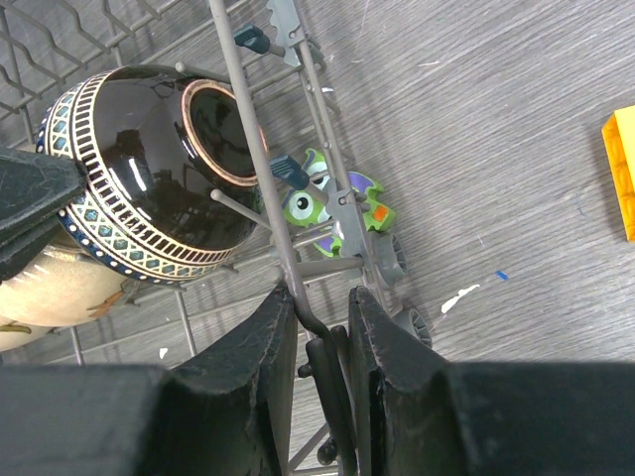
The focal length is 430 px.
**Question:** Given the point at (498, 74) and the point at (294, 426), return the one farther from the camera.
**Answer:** Of the point at (498, 74) and the point at (294, 426), the more remote from the camera is the point at (294, 426).

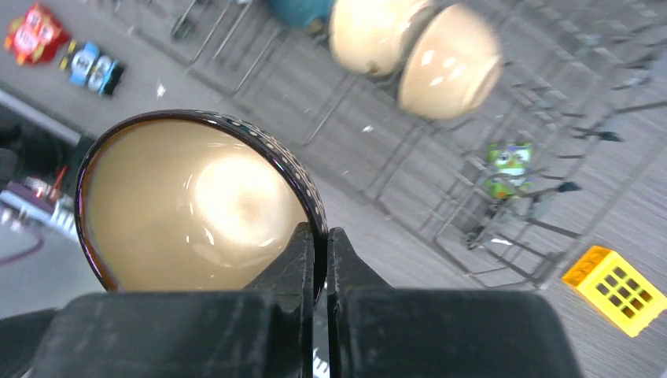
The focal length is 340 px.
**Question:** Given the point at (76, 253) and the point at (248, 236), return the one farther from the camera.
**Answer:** Of the point at (76, 253) and the point at (248, 236), the more remote from the camera is the point at (76, 253).

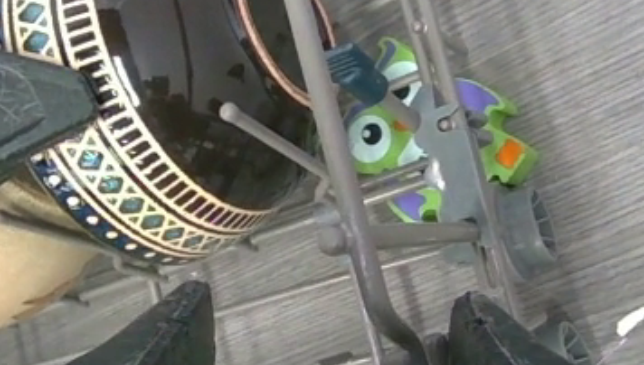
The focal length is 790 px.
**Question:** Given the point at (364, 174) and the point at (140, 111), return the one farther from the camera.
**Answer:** Of the point at (364, 174) and the point at (140, 111), the more remote from the camera is the point at (364, 174).

